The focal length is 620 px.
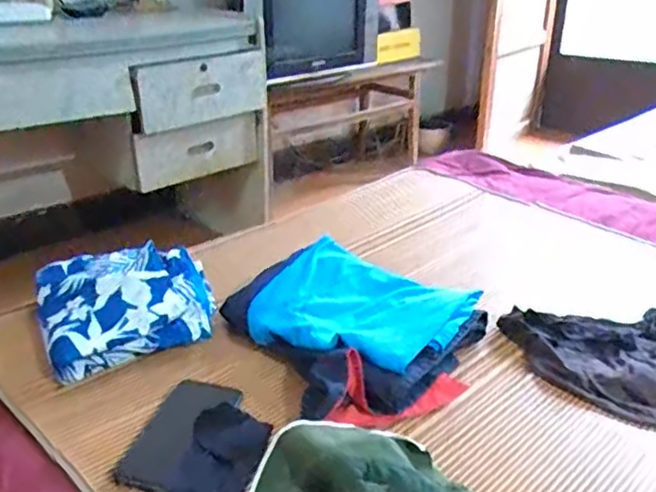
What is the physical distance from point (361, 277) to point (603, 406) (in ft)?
1.148

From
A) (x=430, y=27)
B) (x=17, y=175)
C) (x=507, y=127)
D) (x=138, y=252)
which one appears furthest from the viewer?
(x=507, y=127)

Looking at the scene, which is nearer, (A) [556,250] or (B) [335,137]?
(A) [556,250]

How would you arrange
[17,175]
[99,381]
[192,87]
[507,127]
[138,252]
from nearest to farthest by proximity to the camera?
1. [99,381]
2. [138,252]
3. [192,87]
4. [17,175]
5. [507,127]

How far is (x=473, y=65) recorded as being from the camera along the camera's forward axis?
2.781m

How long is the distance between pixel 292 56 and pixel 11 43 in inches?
32.00

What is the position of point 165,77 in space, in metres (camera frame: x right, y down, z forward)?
(-0.378, -0.390, 1.443)

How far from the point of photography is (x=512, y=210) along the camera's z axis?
116.8 cm

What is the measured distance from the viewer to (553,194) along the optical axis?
1.288 metres

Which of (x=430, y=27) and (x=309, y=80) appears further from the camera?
(x=430, y=27)

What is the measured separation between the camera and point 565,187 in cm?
132.7

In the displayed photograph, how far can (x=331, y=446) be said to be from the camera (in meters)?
0.558

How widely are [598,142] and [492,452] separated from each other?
4.314ft

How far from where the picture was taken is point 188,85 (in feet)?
4.911

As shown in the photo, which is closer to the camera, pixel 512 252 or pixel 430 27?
pixel 512 252

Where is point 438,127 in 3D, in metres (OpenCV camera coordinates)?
(0.487, -0.523, 2.732)

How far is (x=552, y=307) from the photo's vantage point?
990mm

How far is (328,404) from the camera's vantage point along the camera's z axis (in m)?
0.639

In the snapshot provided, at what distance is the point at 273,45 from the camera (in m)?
1.805

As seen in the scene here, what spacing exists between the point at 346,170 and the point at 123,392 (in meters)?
2.017

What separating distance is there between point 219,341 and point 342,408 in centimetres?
19.7

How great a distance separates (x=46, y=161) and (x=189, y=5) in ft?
2.122

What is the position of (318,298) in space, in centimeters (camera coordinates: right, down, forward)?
(-1.3, 6.9, 81.6)
